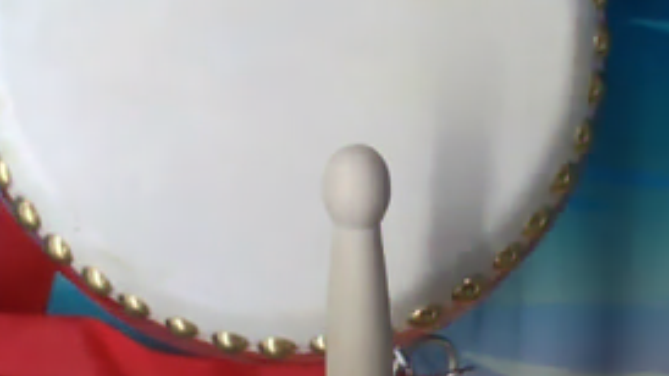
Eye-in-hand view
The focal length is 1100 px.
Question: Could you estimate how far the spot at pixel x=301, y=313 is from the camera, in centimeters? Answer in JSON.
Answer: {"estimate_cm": 28.0}

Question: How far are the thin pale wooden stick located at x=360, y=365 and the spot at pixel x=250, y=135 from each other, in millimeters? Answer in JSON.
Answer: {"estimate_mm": 120}

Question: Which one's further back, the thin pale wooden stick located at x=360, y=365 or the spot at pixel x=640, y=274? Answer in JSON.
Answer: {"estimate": "spot at pixel x=640, y=274"}

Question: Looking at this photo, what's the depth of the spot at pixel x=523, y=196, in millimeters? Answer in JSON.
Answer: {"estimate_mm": 282}

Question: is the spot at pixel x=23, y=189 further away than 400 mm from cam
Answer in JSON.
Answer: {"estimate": false}

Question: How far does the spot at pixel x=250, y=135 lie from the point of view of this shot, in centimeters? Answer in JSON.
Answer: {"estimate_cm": 27.7}

